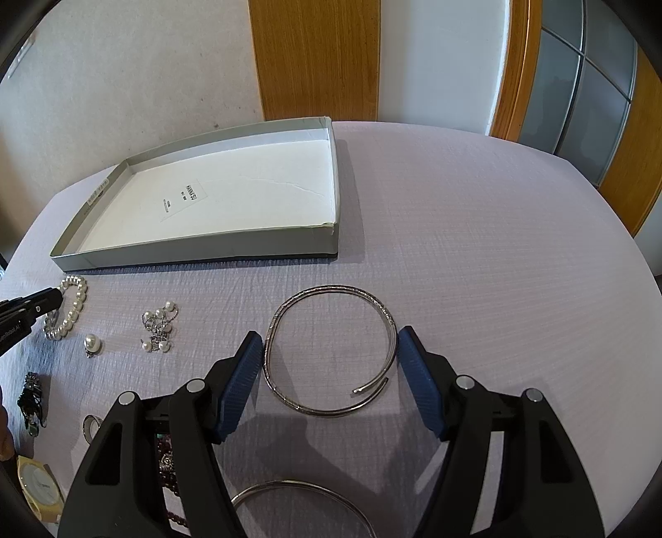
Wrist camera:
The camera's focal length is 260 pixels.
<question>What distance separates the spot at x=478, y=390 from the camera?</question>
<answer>about 0.065 m</answer>
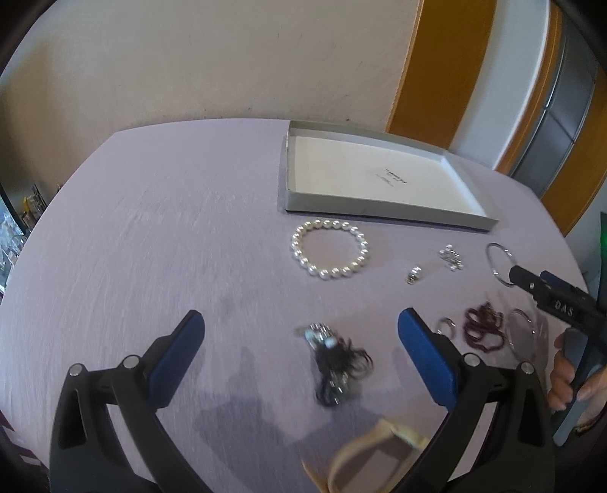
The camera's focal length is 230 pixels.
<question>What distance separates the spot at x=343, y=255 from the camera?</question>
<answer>about 0.208 m</answer>
